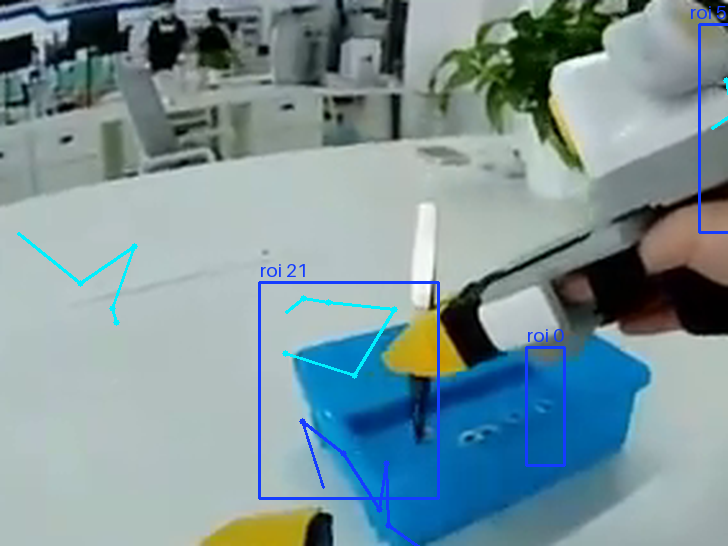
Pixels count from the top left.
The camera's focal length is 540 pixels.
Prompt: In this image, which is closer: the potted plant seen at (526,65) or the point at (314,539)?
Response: The point at (314,539), by the look of it.

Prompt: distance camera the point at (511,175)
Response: It's roughly 35.8 inches from the lens.

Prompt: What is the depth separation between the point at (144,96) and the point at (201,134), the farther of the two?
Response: The point at (201,134) is 22.0 inches farther back.

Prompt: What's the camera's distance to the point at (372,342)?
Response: Roughly 12.6 inches from the viewpoint.

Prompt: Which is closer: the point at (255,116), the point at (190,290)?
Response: The point at (190,290).

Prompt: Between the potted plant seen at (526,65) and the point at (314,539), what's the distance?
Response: Best guess: 27.8 inches.

